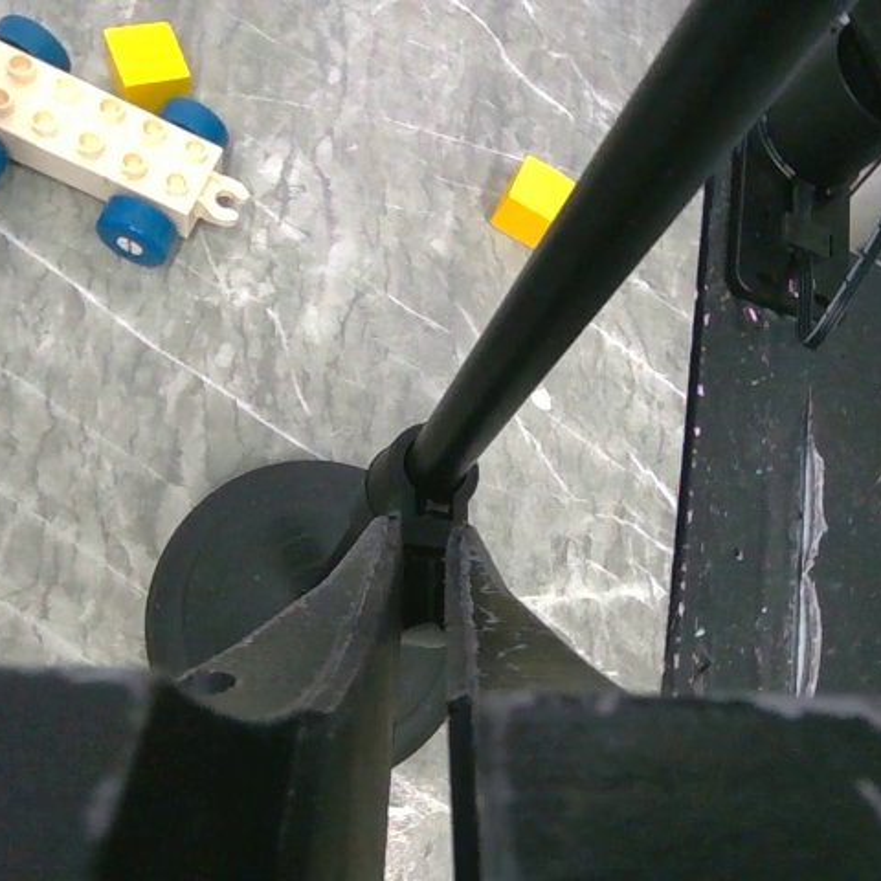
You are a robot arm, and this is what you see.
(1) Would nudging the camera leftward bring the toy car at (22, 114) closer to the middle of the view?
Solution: yes
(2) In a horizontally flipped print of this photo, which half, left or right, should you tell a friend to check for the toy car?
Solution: right
